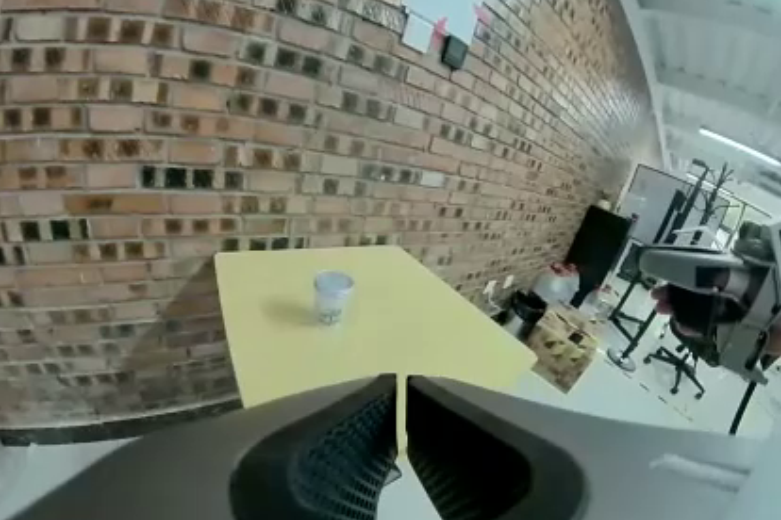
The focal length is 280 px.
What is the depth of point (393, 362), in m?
0.503
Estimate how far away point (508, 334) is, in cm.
67.5
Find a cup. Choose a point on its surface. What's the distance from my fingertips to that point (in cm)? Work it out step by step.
Where the fingertips would meet: at (415, 371), depth: about 11.0 cm
Cup: at (331, 279), depth: about 55.6 cm
Ahead = object depth - fingertip depth = 55.6 - 11.0 = 44.6 cm
Right of the fingertips: about -13.8 cm
Down from the fingertips: about 2.5 cm
Total distance = sqrt(ahead^2 + right^2 + down^2) = sqrt(44.6^2 + (-13.8)^2 + 2.5^2) = 46.8 cm
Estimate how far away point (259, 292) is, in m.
0.581
